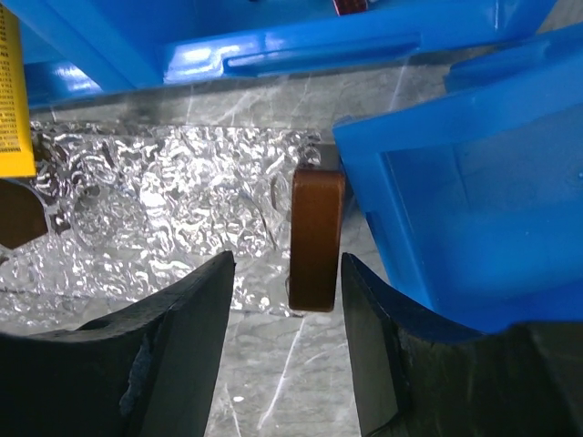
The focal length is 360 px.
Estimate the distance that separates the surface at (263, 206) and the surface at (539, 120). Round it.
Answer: Straight line: 16 cm.
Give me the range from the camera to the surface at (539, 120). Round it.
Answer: The surface at (539, 120) sits about 18 cm away.
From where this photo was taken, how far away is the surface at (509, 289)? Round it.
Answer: It's roughly 22 cm from the lens.
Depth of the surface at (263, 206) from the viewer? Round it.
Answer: That's 22 cm.
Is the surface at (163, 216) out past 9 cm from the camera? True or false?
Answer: true
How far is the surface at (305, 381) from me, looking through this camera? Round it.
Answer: It's about 26 cm away.
